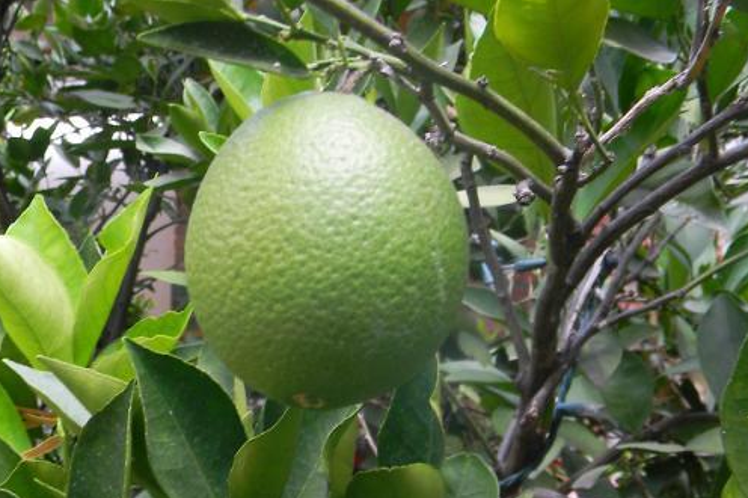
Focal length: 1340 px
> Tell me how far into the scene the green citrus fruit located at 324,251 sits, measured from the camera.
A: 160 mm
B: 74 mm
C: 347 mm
C
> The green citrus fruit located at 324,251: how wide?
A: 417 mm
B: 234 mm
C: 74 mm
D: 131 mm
C
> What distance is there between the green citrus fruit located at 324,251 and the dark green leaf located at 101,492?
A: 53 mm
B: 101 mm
B
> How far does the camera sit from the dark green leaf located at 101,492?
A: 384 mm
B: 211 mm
A
